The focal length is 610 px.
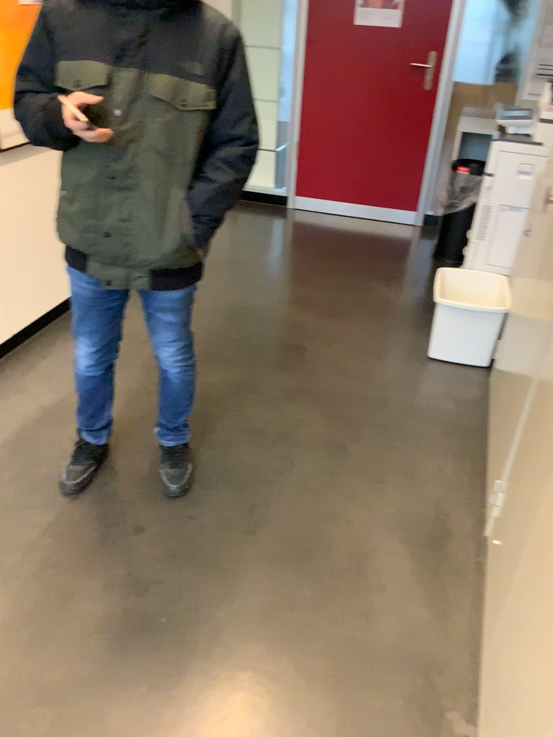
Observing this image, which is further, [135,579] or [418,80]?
[418,80]

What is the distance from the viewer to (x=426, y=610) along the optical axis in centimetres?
169

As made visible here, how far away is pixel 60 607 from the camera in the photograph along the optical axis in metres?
1.65

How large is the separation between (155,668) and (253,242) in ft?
9.95

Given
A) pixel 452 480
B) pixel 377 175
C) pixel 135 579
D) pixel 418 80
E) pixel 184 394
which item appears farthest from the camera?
pixel 377 175

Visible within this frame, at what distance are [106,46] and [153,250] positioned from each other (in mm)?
473

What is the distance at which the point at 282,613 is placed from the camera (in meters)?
1.66

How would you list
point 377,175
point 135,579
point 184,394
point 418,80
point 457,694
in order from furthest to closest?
point 377,175 → point 418,80 → point 184,394 → point 135,579 → point 457,694

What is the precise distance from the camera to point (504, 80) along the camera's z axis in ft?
13.3

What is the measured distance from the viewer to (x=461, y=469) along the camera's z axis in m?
2.21

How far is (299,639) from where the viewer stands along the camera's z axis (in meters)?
1.59

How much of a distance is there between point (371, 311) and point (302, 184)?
5.84ft

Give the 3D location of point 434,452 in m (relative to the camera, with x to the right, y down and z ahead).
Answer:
(0.60, 0.34, 2.30)

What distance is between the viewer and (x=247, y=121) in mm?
1525

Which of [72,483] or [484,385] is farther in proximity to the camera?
[484,385]

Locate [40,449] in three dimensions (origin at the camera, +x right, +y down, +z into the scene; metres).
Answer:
(-0.85, 0.32, 2.20)

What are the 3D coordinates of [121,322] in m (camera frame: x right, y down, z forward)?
(-0.71, -0.17, 2.81)

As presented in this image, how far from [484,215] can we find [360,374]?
1076mm

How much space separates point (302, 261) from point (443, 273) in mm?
1079

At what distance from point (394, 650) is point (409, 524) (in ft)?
1.53

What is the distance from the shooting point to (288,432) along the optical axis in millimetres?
2361

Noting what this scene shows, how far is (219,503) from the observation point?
2.01 m

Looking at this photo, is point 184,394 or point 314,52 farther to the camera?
point 314,52
